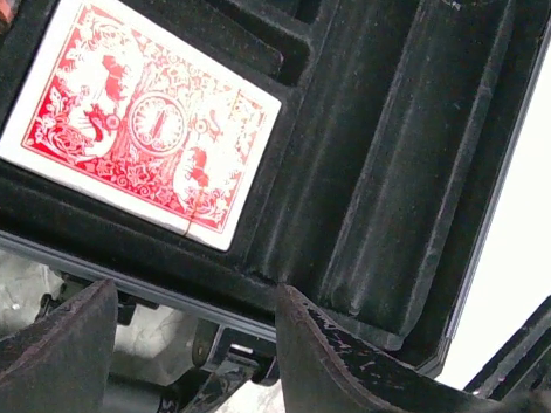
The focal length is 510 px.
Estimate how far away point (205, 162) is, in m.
0.191
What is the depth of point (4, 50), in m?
0.155
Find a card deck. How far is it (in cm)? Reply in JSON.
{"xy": [143, 126], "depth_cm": 17.8}
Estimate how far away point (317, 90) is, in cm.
23.3
